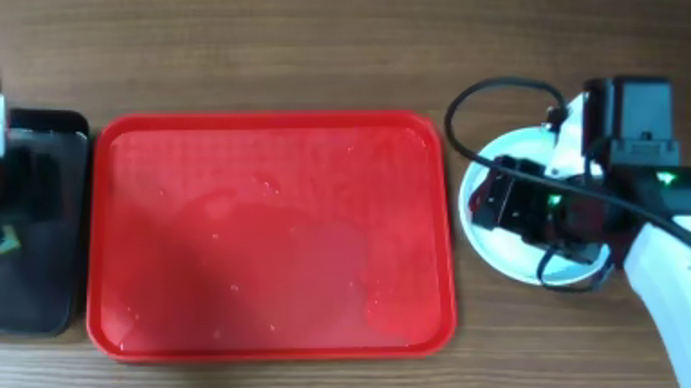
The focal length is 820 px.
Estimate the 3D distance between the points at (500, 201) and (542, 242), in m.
0.051
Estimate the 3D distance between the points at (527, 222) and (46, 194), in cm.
44.6
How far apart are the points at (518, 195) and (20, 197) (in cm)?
45.1
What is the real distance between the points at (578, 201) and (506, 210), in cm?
7.4
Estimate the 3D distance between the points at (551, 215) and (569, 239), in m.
0.024
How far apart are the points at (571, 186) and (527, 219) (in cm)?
5.4
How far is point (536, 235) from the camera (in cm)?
72.0
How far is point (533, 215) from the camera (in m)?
0.714
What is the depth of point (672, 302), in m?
0.509
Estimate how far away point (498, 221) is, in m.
0.715
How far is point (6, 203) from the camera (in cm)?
76.8
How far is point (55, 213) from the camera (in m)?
0.790
